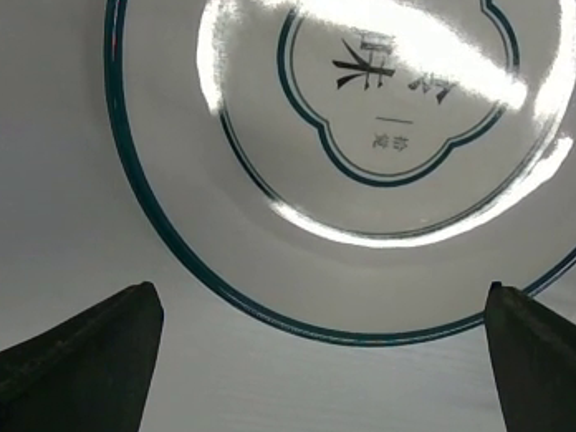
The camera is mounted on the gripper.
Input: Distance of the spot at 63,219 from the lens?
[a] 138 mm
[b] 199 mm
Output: [b]
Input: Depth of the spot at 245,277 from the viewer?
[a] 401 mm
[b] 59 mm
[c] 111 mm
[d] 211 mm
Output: [d]
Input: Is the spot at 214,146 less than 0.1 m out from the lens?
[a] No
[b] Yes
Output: [a]
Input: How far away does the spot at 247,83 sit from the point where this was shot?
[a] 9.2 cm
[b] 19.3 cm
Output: [b]
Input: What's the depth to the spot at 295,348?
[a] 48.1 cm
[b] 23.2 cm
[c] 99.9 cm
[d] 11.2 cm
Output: [b]
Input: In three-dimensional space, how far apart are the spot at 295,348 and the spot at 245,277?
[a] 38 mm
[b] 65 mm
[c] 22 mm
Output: [a]
